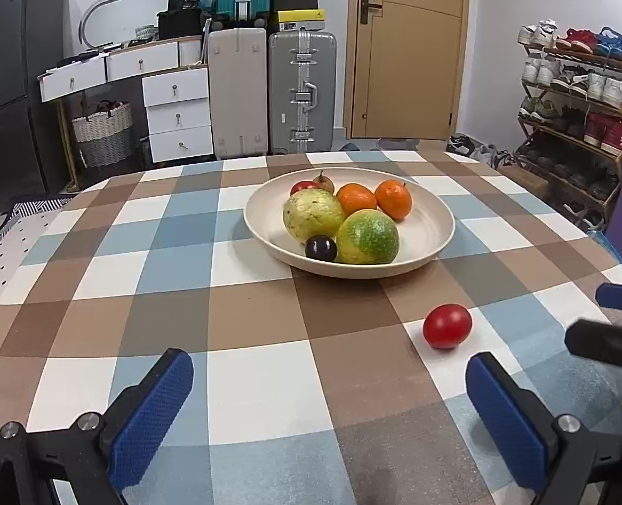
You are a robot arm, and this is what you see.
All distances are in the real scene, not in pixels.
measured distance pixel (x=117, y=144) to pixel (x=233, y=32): 82.9 centimetres.
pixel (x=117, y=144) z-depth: 146.7 centimetres.
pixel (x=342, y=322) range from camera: 22.0 centimetres.
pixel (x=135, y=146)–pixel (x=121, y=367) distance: 179.2 centimetres.
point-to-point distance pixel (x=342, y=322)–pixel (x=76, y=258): 27.5 centimetres.
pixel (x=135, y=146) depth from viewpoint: 159.4 centimetres.
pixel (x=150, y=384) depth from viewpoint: 8.5 centimetres.
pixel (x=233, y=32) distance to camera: 130.3 centimetres.
